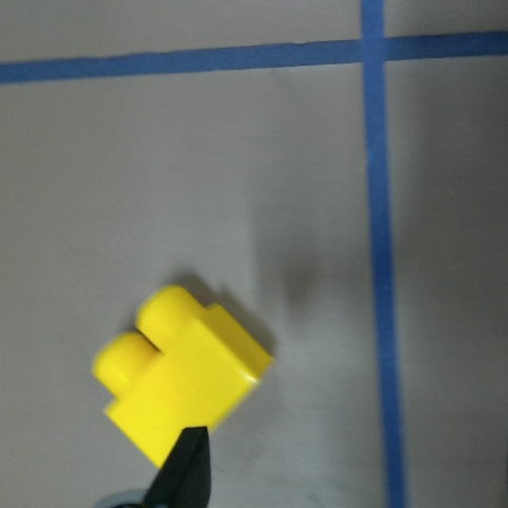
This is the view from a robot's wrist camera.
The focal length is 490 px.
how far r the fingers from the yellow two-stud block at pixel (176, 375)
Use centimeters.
9.0

